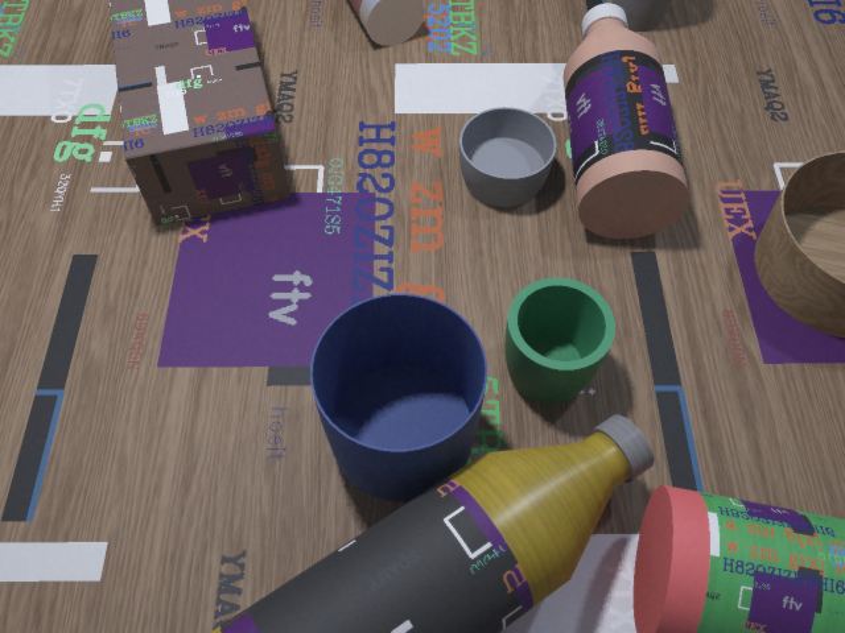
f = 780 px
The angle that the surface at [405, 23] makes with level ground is 90°.
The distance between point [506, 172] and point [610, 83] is 82 mm.
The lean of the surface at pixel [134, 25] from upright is 90°.
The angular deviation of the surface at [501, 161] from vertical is 90°.
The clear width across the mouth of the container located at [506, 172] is 57 mm.
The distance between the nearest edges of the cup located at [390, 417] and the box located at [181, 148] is 136 mm.
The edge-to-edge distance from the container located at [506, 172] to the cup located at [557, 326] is 84 mm.
